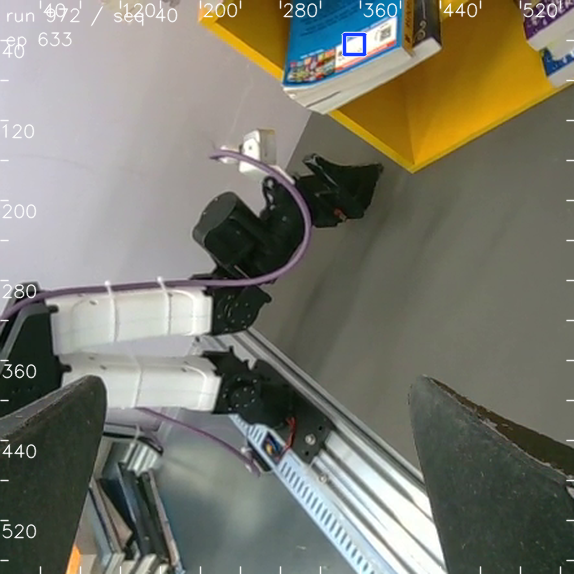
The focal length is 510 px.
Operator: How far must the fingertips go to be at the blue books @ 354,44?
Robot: 436 millimetres.
